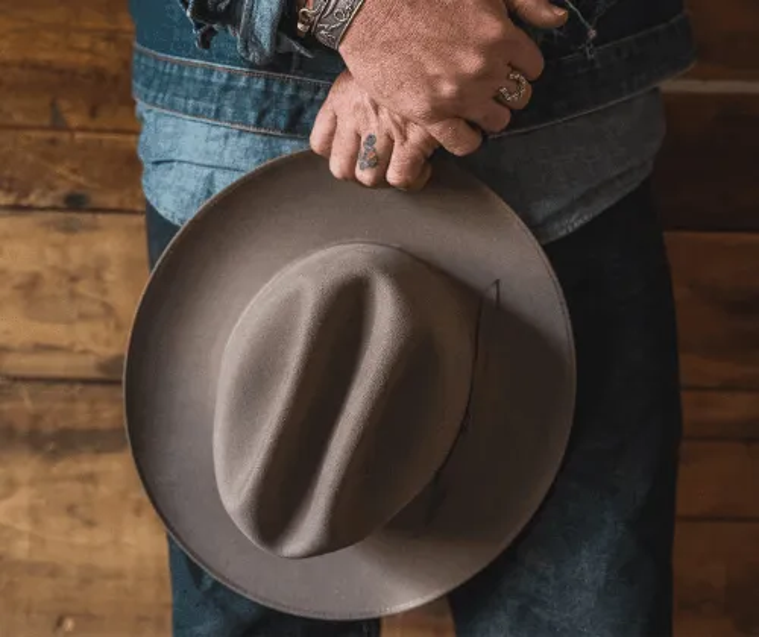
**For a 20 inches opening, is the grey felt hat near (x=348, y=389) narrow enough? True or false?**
True

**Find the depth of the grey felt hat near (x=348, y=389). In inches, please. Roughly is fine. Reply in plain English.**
The distance from the camera to the grey felt hat near (x=348, y=389) comes out to 44 inches.

